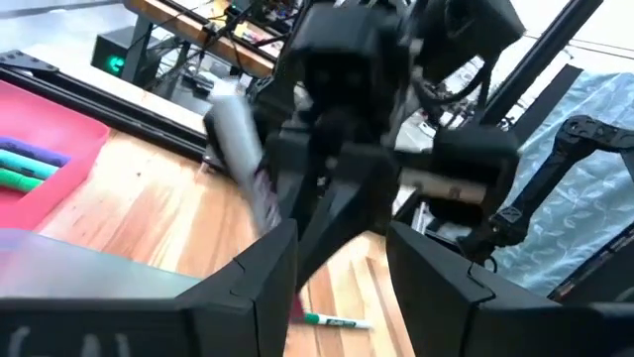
<question>The purple marker: how far in front of the fingers, along the direction the hand points, in inches?</question>
<answer>~10.5 inches</answer>
<question>To center the gripper on the purple marker, go left or right?</question>
<answer>Left</answer>
